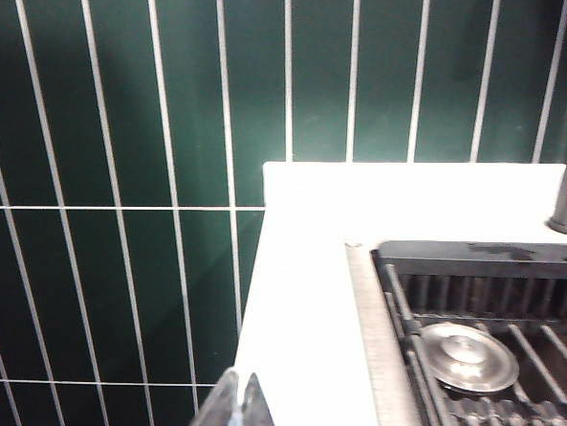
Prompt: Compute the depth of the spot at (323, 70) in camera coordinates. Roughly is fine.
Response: about 52 cm

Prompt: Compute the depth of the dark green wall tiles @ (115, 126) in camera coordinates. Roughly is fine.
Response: about 55 cm

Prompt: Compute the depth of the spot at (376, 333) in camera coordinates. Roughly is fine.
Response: about 32 cm

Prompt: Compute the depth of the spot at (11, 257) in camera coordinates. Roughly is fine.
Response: about 63 cm

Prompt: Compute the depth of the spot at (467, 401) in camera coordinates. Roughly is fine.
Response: about 35 cm

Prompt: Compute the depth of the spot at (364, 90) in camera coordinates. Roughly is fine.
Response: about 52 cm

